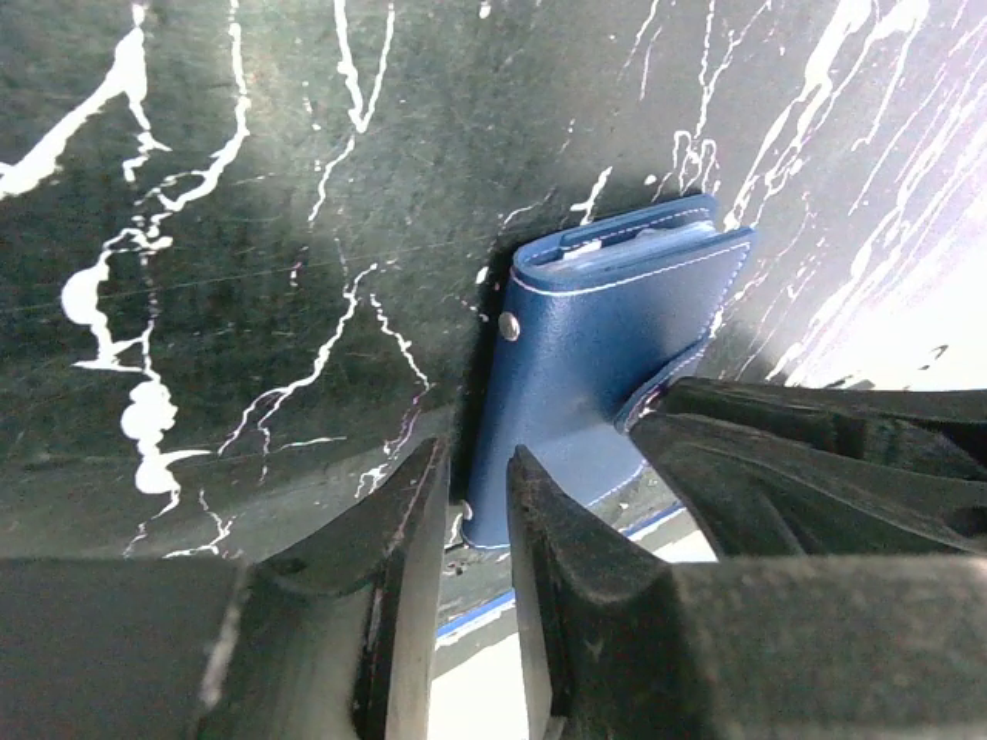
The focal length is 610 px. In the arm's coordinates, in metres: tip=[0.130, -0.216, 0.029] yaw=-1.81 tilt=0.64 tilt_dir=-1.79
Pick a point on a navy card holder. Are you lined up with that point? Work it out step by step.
Navy card holder: at (611, 301)
Going straight down, the gripper lands at: (441, 411)
Error right in the image: about 0.038 m
Error up in the image: about 0.031 m
Image right, in the arm's axes = (cos(yaw), sin(yaw)) = (cos(-1.81), sin(-1.81)) = (-0.237, -0.972)
Image up, in the arm's axes = (-sin(yaw), cos(yaw)) = (0.972, -0.237)
Move = error right * image right + error up * image up = 0.038 * (-0.237, -0.972) + 0.031 * (0.972, -0.237) = (0.021, -0.044) m
Goal = tip + move = (0.130, -0.216) + (0.021, -0.044) = (0.151, -0.260) m
Length of the move = sqrt(0.021^2 + (-0.044)^2) = 0.049 m
Lined up (within 0.02 m)? 0.049 >= 0.02, so no
